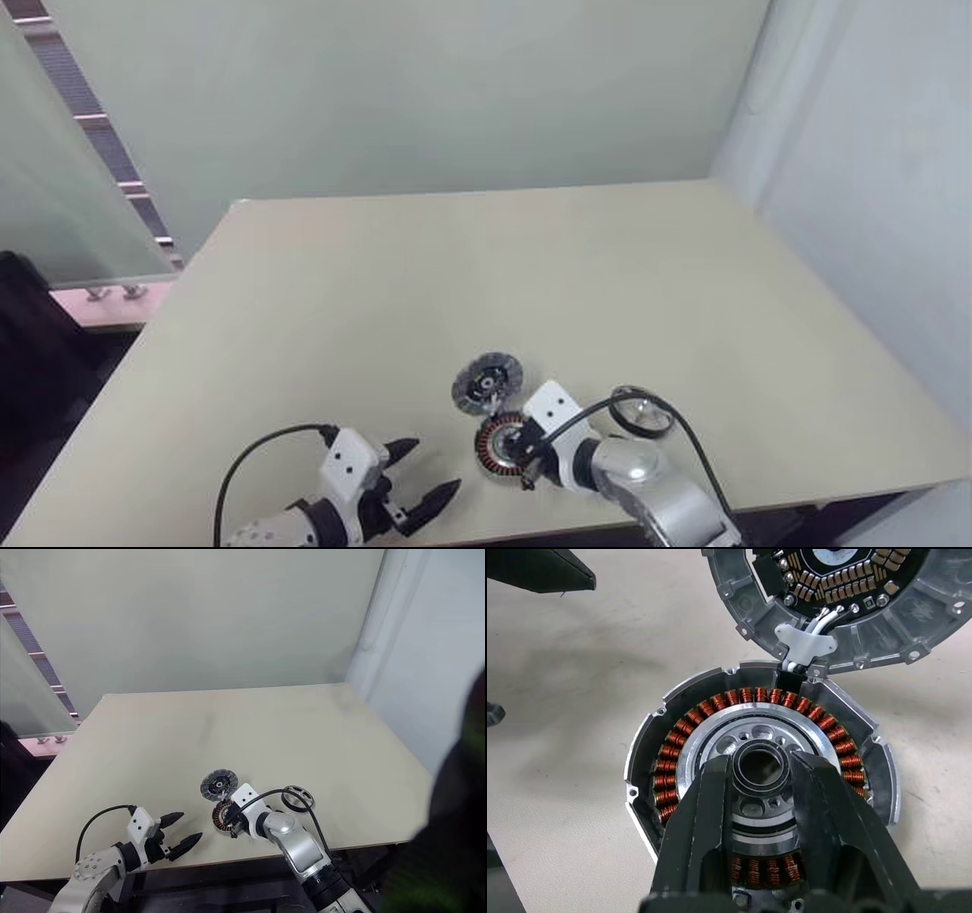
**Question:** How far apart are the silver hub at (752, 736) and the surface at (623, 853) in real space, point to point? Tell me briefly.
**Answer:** About 6.8 centimetres.

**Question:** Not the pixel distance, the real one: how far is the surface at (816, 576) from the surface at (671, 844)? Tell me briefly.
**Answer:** About 9.7 centimetres.

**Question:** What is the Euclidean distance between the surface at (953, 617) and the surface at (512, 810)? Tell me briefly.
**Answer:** Straight line: 17.6 centimetres.

